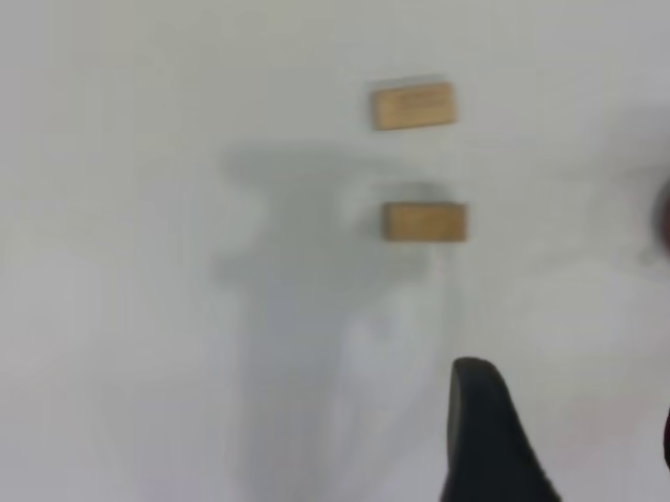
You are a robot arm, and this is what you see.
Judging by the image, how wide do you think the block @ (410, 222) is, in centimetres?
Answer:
2.8 centimetres
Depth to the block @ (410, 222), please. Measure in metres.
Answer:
0.480 metres
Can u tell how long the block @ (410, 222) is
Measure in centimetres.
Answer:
6.1 centimetres
